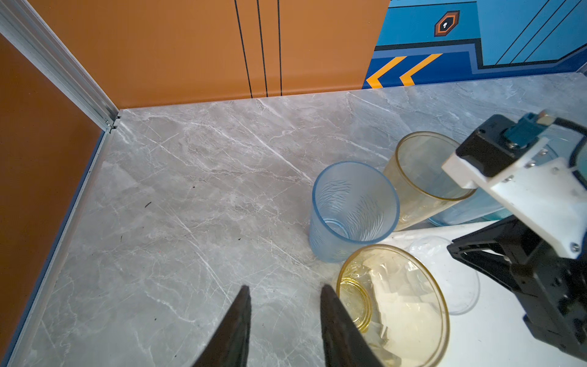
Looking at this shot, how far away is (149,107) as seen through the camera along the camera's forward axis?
46.7 cm

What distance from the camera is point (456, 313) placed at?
0.269 m

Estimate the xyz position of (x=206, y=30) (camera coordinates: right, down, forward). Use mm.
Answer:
(-148, -258, 381)

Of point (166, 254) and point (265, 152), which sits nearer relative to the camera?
point (166, 254)

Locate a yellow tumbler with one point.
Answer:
(394, 304)

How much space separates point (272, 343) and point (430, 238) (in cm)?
26.7

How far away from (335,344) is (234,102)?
0.477 metres

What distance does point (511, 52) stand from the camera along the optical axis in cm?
48.0

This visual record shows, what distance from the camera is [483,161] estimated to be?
155mm

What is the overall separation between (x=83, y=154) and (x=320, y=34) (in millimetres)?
541

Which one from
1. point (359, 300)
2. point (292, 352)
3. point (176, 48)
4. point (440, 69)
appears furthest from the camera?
point (440, 69)

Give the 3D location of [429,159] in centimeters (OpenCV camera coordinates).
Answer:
(17.5, -2.3, 25.1)

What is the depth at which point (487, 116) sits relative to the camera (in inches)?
17.34

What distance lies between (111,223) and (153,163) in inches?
4.58

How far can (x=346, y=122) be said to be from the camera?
43.7 cm

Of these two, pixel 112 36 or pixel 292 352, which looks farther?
pixel 112 36

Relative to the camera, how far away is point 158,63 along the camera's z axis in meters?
0.419

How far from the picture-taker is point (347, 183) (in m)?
0.246
